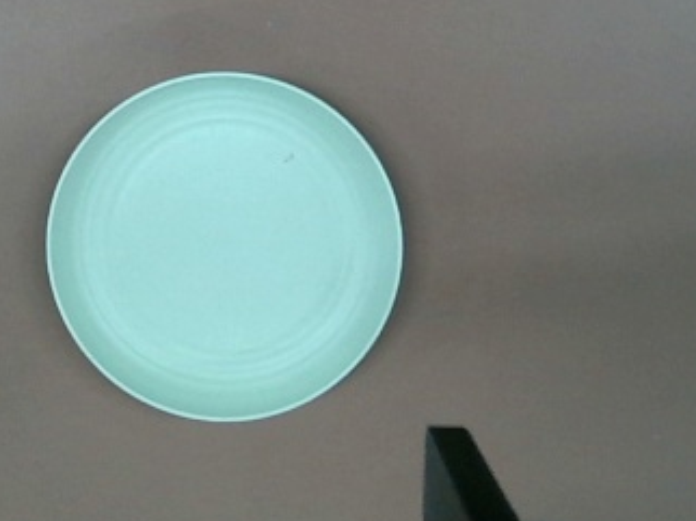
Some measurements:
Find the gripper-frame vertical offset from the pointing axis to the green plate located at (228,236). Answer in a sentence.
The TCP, moving up or down in gripper coordinates to center on the green plate located at (228,236), needs to go 5.1 cm down.
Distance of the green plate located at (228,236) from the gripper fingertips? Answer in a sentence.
The green plate located at (228,236) is located 39.1 cm from the end effector's fingertips.
